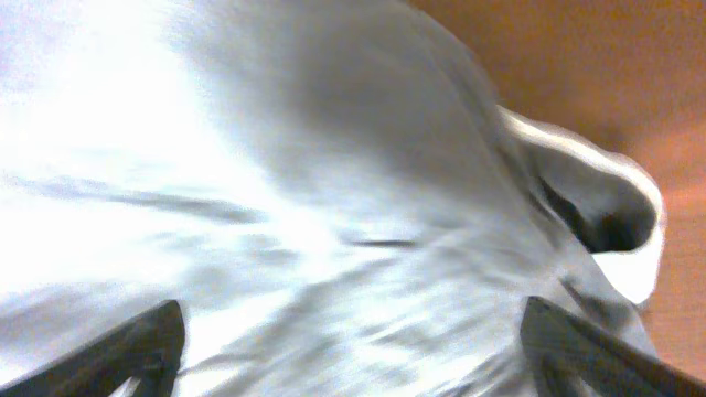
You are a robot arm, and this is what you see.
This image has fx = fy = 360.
Operator: Taking 0.09 m as the threshold, is point (556, 205) beyond it from the camera?
1: Yes 2: No
Robot: 1
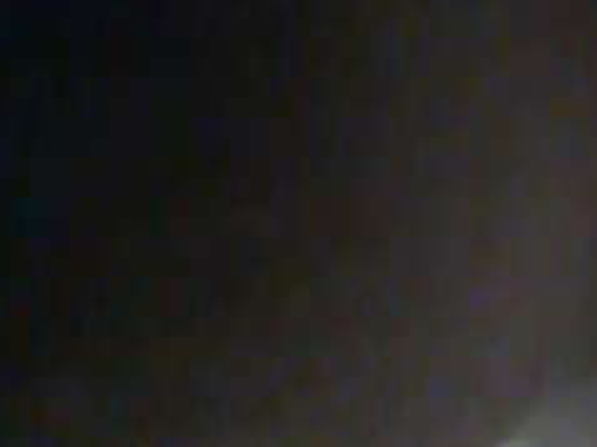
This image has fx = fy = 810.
Operator: Taking 0.2 m as the threshold, is point (543, 178) beyond it from the camera?
1: Yes 2: No
Robot: 2
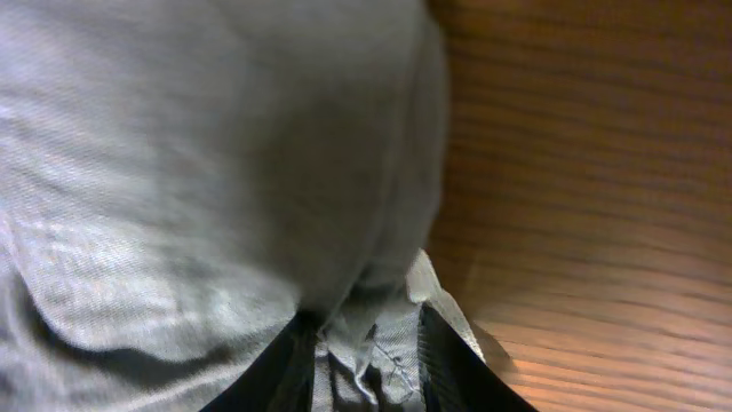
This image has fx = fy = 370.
Operator: Taking 0.07 m as the threshold, is point (197, 311) beyond it from the camera?
1: Yes 2: No
Robot: 1
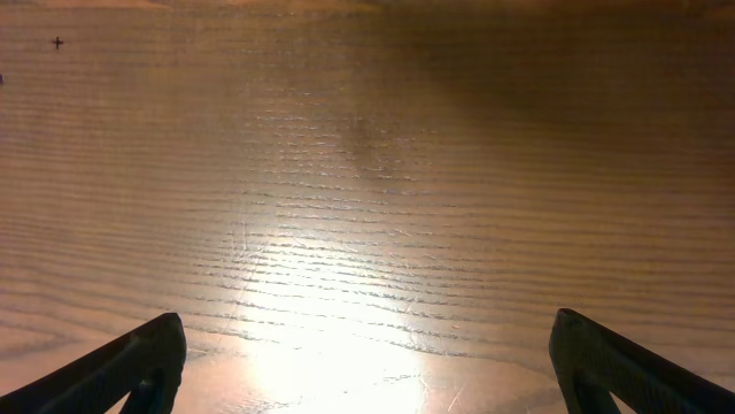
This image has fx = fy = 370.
Operator: Taking 0.1 m as the threshold, is point (577, 73) beyond it from the camera?
1: Yes 2: No
Robot: 1
